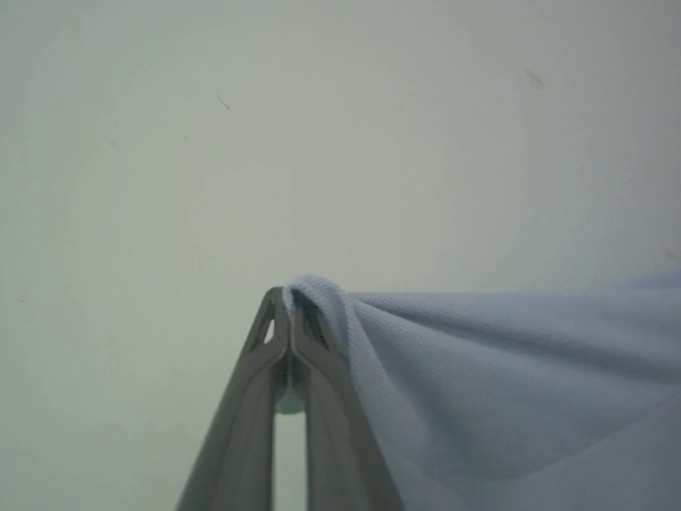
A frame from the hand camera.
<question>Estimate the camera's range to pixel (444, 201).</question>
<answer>It's about 25.7 centimeters away.</answer>
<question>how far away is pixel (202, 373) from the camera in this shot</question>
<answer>About 28.1 centimeters from the camera.</answer>
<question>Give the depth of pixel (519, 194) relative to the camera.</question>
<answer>I'd estimate 25.6 centimeters.</answer>
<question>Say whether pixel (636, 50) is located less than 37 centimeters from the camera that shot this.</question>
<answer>yep</answer>
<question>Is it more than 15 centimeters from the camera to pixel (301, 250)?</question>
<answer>yep</answer>
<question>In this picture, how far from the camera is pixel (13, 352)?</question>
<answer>It's roughly 27.4 centimeters from the lens.</answer>
